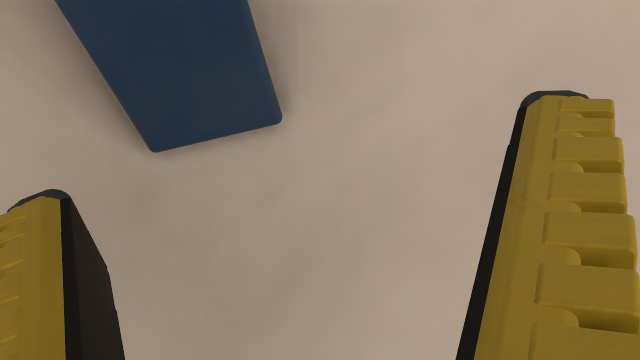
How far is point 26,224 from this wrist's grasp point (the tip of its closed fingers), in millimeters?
62

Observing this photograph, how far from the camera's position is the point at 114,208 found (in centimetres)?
28.7

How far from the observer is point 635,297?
7.0cm

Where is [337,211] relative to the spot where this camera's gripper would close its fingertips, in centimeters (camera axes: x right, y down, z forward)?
(1.5, 1.4, 16.0)

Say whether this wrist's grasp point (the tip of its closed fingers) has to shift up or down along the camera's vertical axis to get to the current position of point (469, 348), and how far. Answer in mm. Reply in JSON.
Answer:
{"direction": "down", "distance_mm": 19}

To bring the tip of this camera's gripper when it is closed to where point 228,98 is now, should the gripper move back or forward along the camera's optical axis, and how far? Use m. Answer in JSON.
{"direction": "forward", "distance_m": 0.106}

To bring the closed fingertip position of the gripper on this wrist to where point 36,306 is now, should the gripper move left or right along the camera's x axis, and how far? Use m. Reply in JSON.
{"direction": "left", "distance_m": 0.043}

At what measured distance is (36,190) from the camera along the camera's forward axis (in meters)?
0.278

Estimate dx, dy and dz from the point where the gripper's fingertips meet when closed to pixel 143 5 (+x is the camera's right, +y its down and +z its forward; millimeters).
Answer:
(-58, -66, 63)

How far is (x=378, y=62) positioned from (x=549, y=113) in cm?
15.5

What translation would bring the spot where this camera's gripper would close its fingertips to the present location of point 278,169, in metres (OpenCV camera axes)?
(-0.015, -0.008, 0.145)

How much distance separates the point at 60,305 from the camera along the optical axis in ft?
0.322

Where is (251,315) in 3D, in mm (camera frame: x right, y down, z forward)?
(-40, 79, 328)

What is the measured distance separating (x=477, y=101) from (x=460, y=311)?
13.5 centimetres

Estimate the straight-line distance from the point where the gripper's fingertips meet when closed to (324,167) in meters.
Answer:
0.147

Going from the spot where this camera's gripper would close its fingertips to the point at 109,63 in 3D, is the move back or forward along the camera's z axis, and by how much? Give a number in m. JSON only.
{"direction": "forward", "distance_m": 0.080}

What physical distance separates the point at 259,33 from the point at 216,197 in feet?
0.287

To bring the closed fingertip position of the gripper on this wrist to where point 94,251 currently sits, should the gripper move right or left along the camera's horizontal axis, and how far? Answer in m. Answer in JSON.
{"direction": "left", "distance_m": 0.050}

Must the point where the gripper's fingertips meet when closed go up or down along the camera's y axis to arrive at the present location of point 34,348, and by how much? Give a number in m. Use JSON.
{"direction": "down", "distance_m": 0.023}

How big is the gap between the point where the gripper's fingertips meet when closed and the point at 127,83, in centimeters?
12.3
